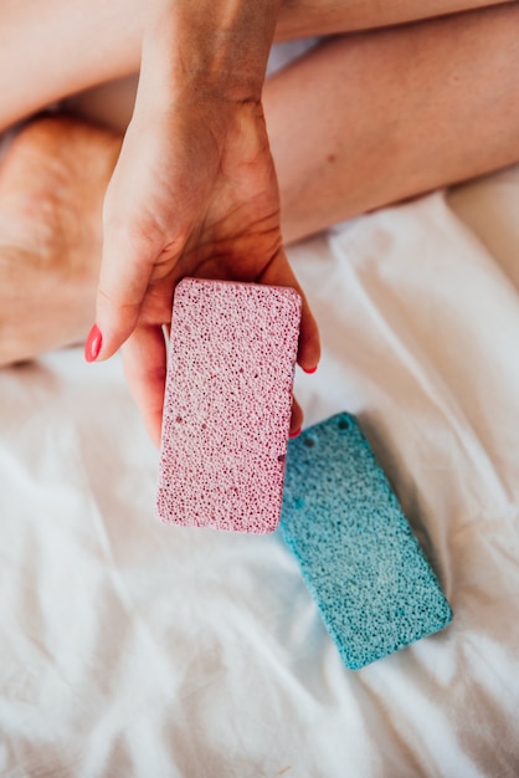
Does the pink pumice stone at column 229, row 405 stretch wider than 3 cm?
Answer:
yep
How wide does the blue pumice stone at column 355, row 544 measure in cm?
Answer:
about 4.6 cm
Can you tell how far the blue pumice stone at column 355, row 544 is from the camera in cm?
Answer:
about 45.3 cm
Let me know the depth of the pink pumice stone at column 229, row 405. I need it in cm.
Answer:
about 42.1 cm
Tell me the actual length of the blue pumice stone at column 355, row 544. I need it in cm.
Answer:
about 9.5 cm
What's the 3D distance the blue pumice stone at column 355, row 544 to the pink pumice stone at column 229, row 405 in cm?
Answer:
about 8.1 cm
